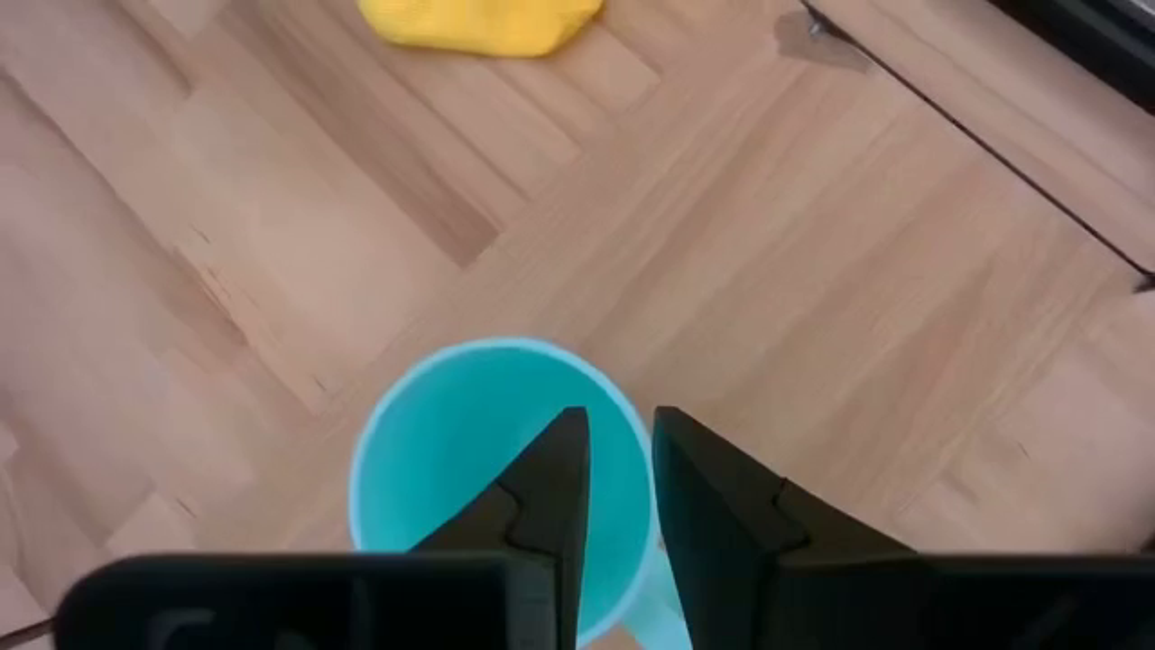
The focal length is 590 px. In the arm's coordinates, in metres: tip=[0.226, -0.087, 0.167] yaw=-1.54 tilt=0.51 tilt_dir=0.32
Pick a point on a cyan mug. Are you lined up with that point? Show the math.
Cyan mug: pixel (434, 459)
Spot straight below the gripper: (658, 415)
Error right in the picture ≈ -0.073 m
Error up in the picture ≈ -0.014 m
Picture right, in the arm's axes = (cos(yaw), sin(yaw)) = (cos(-1.54), sin(-1.54)) = (0.031, -1.000)
Picture up, in the arm's axes = (-sin(yaw), cos(yaw)) = (1.000, 0.031)
Move = error right * picture right + error up * picture up = -0.073 * (0.031, -1.000) + (-0.014) * (1.000, 0.031) = (-0.016, 0.073) m
Target = tip + move = (0.226, -0.087) + (-0.016, 0.073) = (0.210, -0.014) m
Length of the move = sqrt((-0.016)^2 + 0.073^2) = 0.075 m
Lined up (within 0.02 m)? 0.075 >= 0.02, so no
